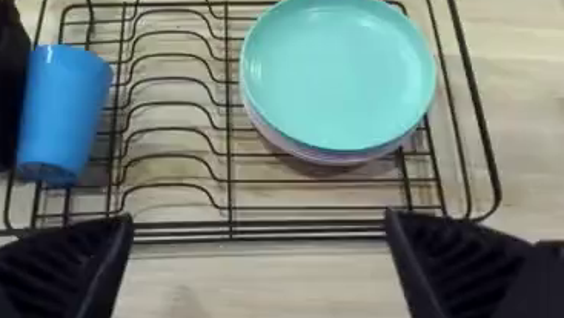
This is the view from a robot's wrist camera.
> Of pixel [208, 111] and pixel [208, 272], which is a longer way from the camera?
Pixel [208, 111]
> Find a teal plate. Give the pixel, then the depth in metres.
[338, 69], 0.530 meters
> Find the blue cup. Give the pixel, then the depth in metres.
[57, 111], 0.455 meters
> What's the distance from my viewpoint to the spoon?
I don't see any spoon in this image.
